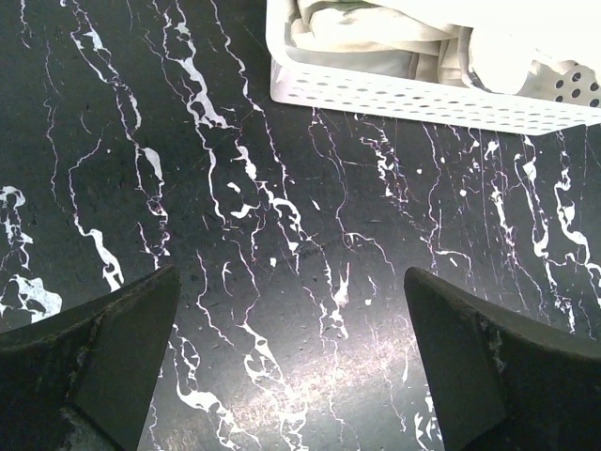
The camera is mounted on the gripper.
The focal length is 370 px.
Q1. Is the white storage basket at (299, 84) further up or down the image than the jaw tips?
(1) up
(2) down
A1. (1)

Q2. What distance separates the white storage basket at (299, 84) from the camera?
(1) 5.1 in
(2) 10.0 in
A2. (2)

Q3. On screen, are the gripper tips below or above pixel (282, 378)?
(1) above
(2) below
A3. (1)

